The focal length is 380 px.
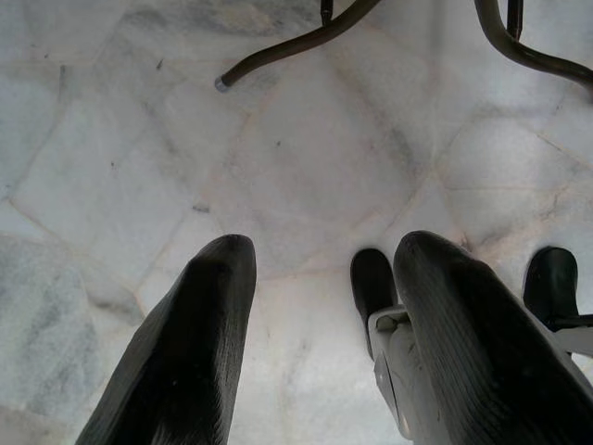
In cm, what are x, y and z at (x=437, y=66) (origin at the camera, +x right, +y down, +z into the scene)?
(23.8, -26.6, 64.9)

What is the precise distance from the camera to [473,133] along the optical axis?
0.643 metres

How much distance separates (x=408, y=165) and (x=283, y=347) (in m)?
0.382

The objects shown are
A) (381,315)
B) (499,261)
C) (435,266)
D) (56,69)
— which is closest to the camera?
(435,266)

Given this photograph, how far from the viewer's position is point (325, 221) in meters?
0.663

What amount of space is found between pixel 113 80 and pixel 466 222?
2.278ft

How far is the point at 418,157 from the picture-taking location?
0.650 meters

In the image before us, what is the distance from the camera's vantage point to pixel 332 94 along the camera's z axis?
2.181ft

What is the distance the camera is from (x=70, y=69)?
73.6 cm

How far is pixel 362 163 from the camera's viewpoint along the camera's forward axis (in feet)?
2.160

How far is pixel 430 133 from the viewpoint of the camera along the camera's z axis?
0.649 meters

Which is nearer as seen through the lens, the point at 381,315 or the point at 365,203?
the point at 381,315

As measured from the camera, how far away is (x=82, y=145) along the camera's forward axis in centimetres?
72.5

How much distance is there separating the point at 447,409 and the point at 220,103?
0.686 m

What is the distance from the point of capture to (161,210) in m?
0.700

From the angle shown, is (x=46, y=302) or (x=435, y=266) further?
(x=46, y=302)

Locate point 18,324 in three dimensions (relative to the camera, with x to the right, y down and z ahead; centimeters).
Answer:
(-53.3, 19.7, 72.4)

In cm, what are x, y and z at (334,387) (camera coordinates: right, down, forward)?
(6.1, 28.5, 65.5)

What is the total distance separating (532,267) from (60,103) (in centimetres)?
90.9

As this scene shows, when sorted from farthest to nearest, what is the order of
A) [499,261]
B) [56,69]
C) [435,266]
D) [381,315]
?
1. [56,69]
2. [499,261]
3. [381,315]
4. [435,266]

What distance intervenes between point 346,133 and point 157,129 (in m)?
0.348

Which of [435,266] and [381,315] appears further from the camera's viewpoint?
[381,315]

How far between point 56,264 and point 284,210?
0.451 meters
